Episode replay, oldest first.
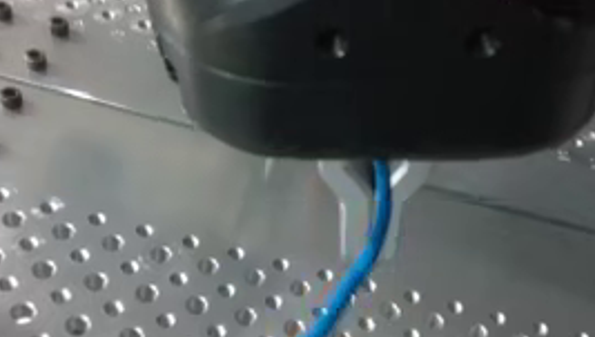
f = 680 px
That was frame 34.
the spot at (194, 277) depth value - 11.0 in
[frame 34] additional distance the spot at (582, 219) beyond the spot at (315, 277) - 2.5 in
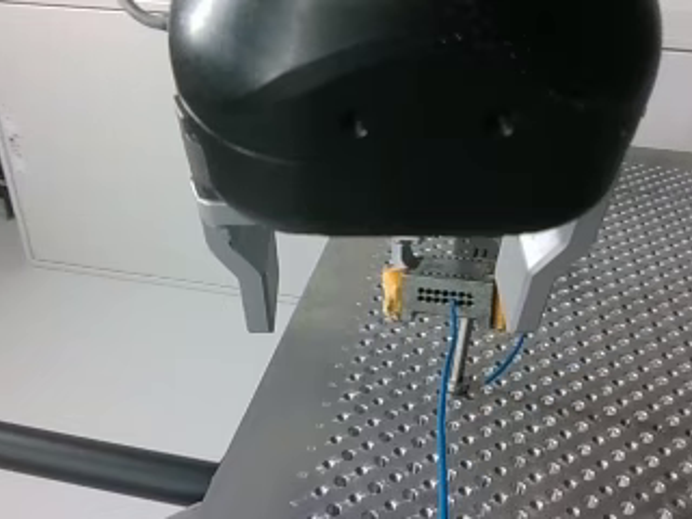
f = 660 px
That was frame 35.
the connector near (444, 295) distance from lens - 14.5 in
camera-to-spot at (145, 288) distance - 68.1 in
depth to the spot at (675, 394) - 18.1 in
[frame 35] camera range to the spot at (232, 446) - 15.7 in
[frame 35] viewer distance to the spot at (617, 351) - 19.4 in
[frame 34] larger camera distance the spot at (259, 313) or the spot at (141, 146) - the spot at (141, 146)
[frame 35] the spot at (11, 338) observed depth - 60.7 in
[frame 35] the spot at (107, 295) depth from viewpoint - 66.9 in
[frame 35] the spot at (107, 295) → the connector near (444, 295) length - 58.8 in
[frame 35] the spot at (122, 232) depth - 66.2 in
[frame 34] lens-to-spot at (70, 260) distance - 10.7 in
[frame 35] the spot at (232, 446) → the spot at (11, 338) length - 53.3 in
